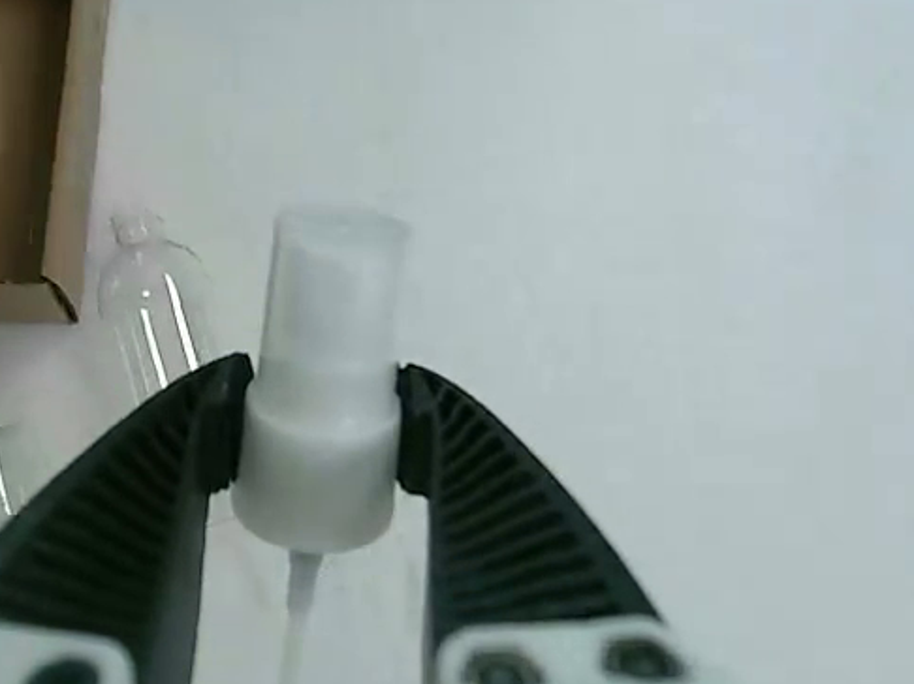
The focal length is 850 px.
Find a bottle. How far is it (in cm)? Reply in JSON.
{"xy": [151, 282], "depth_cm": 33.6}
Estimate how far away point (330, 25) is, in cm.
39.3
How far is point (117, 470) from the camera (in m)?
0.105
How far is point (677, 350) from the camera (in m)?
0.361
